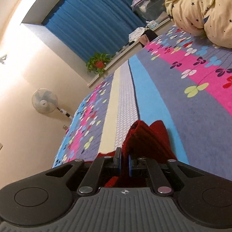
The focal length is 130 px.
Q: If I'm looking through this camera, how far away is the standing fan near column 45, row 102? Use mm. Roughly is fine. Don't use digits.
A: one thousand eight hundred fifty-six millimetres
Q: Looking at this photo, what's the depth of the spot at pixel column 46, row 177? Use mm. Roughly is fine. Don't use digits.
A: sixty-three millimetres
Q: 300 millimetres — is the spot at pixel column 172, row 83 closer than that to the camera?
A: no
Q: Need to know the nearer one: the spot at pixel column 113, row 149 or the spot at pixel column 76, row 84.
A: the spot at pixel column 113, row 149
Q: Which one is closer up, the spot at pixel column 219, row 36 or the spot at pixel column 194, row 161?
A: the spot at pixel column 194, row 161
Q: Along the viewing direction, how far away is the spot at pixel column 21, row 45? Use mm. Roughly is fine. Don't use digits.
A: one thousand six hundred fifty-three millimetres
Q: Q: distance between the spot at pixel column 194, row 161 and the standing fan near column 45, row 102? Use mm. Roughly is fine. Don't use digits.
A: two thousand seventy-eight millimetres
